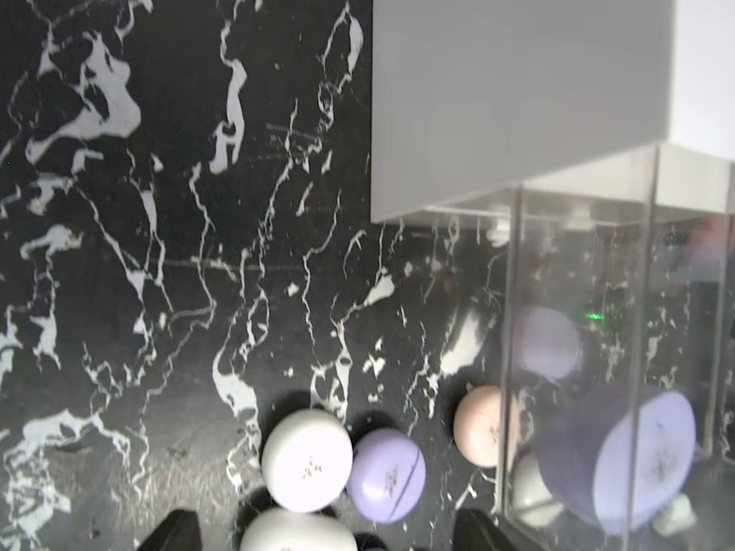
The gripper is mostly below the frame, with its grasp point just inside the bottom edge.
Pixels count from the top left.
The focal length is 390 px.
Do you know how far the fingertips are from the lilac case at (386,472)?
About 13 cm

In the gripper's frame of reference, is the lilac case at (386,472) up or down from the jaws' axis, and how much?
Down 9 cm

